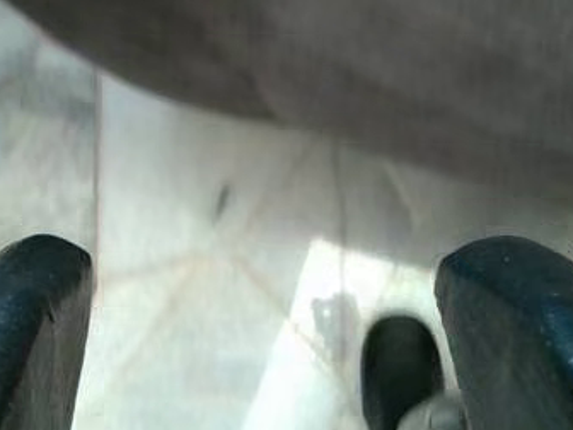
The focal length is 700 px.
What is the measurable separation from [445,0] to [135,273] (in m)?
0.49

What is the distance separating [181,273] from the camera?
66.5cm

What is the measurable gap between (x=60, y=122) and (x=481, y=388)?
66.7cm

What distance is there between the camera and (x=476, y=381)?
0.10 metres

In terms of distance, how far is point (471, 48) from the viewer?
24.6 cm

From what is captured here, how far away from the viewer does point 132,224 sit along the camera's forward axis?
675 millimetres

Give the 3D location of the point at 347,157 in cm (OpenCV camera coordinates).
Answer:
(5.6, -5.4, 66.5)

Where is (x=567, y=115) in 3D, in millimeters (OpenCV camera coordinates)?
(98, -35, 254)

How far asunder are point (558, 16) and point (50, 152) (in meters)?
0.57

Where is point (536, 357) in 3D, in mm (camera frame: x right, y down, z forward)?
(26, 15, 75)

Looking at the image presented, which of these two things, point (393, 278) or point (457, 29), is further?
point (393, 278)

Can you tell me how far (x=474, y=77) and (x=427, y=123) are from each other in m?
0.03

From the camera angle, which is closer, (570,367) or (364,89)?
(570,367)

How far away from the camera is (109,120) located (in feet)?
2.27

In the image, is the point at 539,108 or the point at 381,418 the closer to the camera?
the point at 539,108

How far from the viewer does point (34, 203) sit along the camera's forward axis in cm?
68.8

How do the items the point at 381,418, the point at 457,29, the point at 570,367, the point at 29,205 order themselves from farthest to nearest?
the point at 29,205 > the point at 381,418 > the point at 457,29 > the point at 570,367

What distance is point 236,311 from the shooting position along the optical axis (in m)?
0.66

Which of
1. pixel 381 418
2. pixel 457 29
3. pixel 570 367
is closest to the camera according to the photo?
pixel 570 367

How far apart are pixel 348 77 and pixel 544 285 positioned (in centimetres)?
20.0

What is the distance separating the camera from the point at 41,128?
698 millimetres

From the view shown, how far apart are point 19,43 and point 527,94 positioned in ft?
1.99

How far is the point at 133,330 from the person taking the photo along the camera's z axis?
66.2 cm
